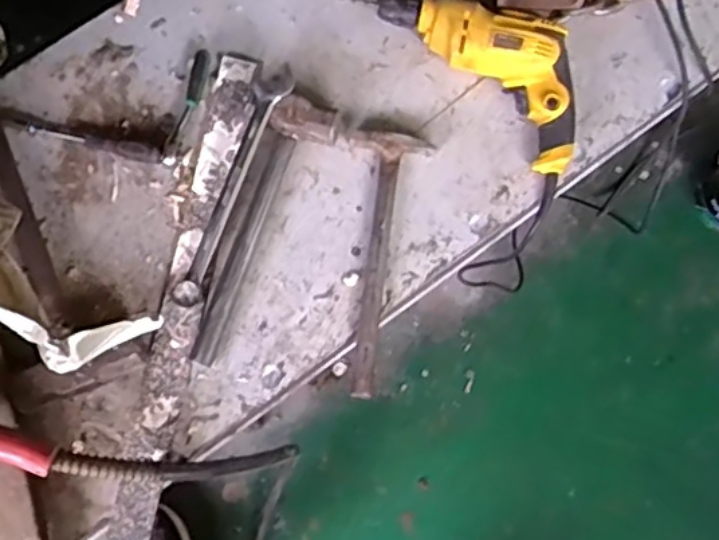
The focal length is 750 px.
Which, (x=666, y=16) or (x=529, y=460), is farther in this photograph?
(x=529, y=460)

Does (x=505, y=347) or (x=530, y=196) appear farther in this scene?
(x=505, y=347)

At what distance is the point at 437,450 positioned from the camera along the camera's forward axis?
4.360 ft

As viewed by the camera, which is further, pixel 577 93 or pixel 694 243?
pixel 694 243

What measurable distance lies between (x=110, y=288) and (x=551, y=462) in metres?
0.823

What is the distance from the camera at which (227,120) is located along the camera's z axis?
2.878ft

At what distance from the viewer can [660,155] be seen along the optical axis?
4.739 ft

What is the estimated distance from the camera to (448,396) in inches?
53.06

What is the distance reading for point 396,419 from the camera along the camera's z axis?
1345 millimetres

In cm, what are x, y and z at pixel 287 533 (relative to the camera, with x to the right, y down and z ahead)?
(-12.2, 44.8, 127.4)

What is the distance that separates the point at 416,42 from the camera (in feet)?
3.011

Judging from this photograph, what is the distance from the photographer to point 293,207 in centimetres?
86.4

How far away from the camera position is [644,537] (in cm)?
124.2

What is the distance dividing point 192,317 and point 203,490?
0.585 m

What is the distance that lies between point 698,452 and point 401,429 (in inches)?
20.74

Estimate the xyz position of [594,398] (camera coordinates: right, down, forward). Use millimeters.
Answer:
(424, 231, 1352)

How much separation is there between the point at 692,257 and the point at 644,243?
94 mm

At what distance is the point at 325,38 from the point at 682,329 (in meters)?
0.856

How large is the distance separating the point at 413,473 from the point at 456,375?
0.620 ft

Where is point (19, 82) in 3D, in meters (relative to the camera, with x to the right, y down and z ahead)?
(-0.403, -0.222, 0.888)

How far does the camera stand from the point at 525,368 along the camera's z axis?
1.341 m
